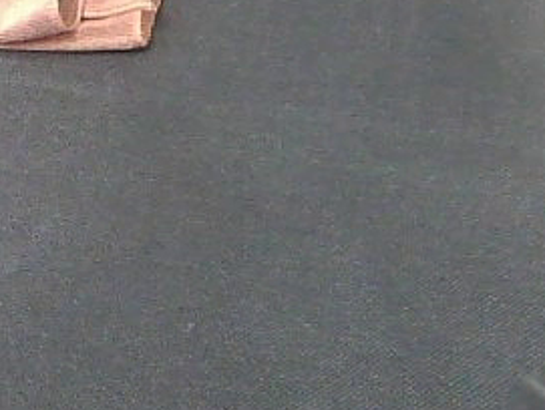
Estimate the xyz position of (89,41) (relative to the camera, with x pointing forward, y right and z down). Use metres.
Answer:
(0.517, -0.095, -0.086)

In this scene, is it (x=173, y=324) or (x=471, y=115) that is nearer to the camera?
(x=173, y=324)

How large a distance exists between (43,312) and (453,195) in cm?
19.1

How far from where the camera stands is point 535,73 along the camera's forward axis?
51.9cm

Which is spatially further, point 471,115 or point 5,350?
point 471,115

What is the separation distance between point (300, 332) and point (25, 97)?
19.0 centimetres

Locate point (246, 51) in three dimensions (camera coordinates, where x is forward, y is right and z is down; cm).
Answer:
(52.4, -1.4, -8.0)

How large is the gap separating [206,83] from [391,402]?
0.192m

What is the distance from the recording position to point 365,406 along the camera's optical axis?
15.80 inches

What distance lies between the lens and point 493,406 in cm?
40.4

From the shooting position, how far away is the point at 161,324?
42.0 cm

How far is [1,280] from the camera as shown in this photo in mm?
431

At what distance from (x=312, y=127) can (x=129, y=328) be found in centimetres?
14.0

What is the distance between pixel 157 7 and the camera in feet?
1.774

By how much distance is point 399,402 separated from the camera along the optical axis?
15.88 inches

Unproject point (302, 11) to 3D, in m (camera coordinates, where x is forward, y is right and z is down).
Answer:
(0.544, 0.016, -0.104)

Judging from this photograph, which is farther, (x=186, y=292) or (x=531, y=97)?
(x=531, y=97)

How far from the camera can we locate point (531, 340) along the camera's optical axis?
1.390ft

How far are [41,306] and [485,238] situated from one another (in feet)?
0.642

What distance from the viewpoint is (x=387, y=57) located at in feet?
1.718

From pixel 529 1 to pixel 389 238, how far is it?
0.585 ft
